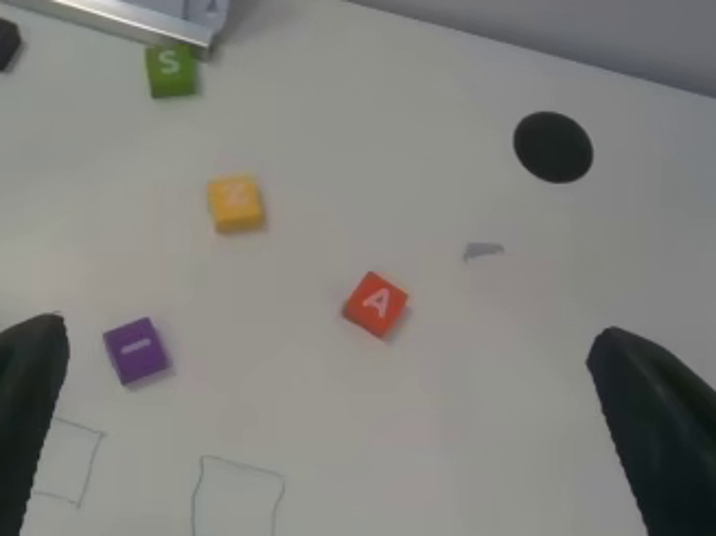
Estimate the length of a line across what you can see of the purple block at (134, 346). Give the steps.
Real span ≈ 3.4 cm
Edges: (125, 324), (147, 377)
Span in the image = √((147 − 125)² + (377 − 324)²) = 57 px
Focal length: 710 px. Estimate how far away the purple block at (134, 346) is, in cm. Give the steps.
Distance = focal length × real span ÷ span in the image = 710 × 3.4 ÷ 57 = 42.4 cm
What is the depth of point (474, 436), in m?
0.437
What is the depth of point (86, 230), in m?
0.449
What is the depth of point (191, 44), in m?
0.482
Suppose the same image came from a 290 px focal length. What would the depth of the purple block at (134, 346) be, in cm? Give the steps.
Distance = focal length × real span ÷ span in the image = 290 × 3.4 ÷ 57 = 17.3 cm
